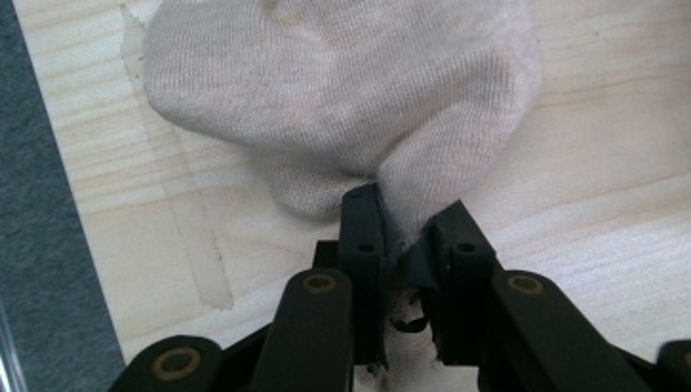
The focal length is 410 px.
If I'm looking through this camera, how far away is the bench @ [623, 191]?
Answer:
4.5 in
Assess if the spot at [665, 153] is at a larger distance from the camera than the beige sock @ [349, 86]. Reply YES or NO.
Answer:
YES
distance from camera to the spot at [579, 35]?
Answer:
4.4 in
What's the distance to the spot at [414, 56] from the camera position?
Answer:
3.4 in
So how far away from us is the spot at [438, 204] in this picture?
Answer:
3.4 in
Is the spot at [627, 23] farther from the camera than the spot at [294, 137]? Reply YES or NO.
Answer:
YES
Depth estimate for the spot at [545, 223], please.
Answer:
4.5 in
